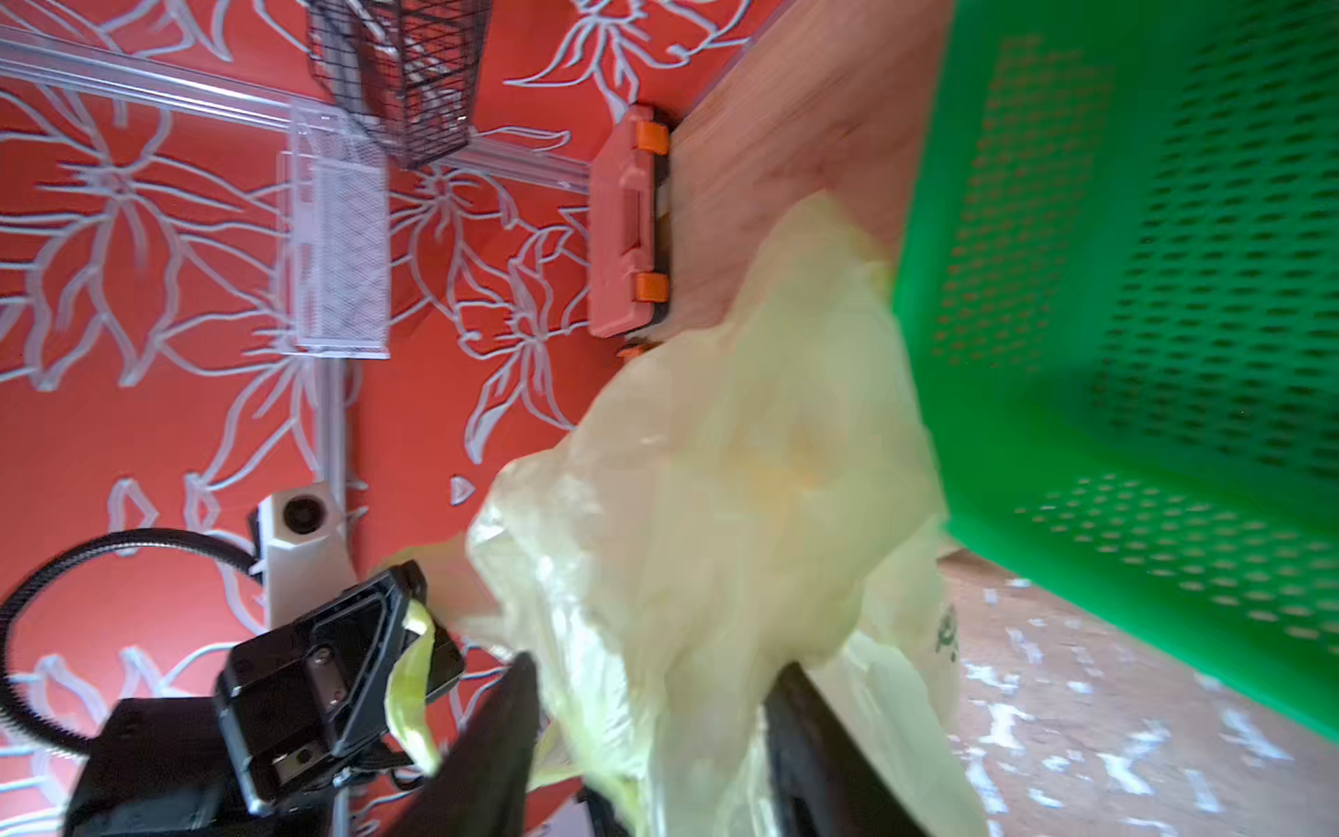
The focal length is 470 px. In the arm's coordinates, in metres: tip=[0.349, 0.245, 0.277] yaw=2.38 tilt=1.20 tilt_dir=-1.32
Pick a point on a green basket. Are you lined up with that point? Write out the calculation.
Green basket: pixel (1118, 298)
Where the gripper would land, going straight down: (1087, 578)
Error right in the picture: about -0.021 m (measured parallel to the ground, though from here the point appears right of the landing spot)
Error up in the picture: about 0.109 m
Picture right, in the arm's axes = (cos(yaw), sin(yaw)) = (cos(2.38), sin(2.38)) = (-0.724, 0.690)
Picture up, in the arm's axes = (-sin(yaw), cos(yaw)) = (-0.690, -0.724)
Move = error right * picture right + error up * picture up = -0.021 * (-0.724, 0.690) + 0.109 * (-0.690, -0.724) = (-0.060, -0.093) m
New position = tip + move = (0.349, 0.245) + (-0.060, -0.093) = (0.289, 0.152) m
Distance to move = sqrt((-0.060)^2 + (-0.093)^2) = 0.111 m
Lined up (within 0.02 m)? 0.111 >= 0.02, so no
